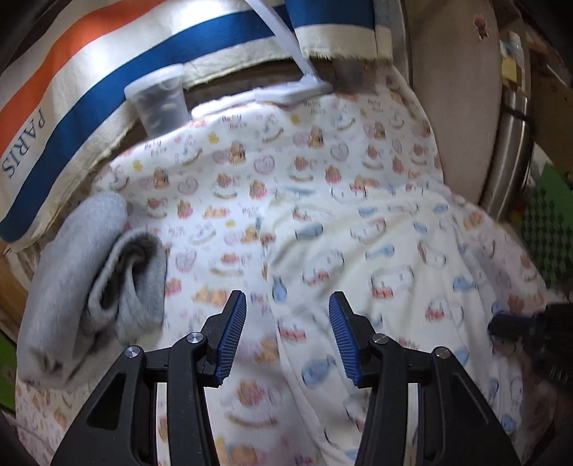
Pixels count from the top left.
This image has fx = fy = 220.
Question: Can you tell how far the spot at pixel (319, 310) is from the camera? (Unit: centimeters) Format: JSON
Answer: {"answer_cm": 18.2}

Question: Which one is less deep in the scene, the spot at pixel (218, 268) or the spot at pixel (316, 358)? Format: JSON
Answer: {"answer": "spot at pixel (316, 358)"}

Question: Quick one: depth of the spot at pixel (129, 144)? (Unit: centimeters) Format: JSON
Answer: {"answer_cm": 27.7}

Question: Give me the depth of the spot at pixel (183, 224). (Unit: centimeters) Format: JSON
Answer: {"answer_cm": 33.9}

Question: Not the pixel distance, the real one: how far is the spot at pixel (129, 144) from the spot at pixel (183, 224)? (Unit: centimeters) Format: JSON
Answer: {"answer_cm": 17.4}

